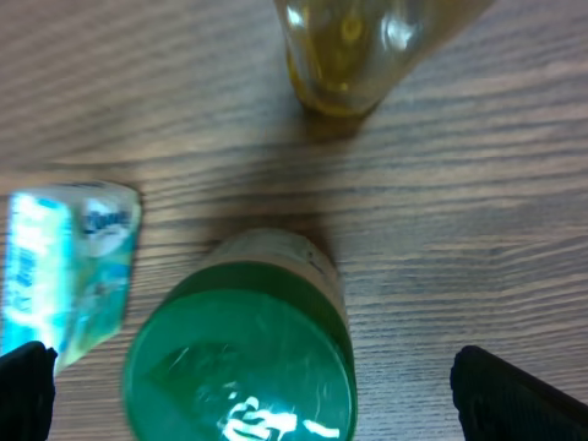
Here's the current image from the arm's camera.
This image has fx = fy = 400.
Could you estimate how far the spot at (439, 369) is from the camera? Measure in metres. 0.191 metres
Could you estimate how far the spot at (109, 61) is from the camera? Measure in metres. 0.174 metres
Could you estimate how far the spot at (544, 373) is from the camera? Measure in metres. 0.189 metres
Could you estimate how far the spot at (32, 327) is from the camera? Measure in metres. 0.139 metres
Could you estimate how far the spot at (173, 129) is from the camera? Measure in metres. 0.178 metres
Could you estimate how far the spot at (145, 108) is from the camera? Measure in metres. 0.177 metres
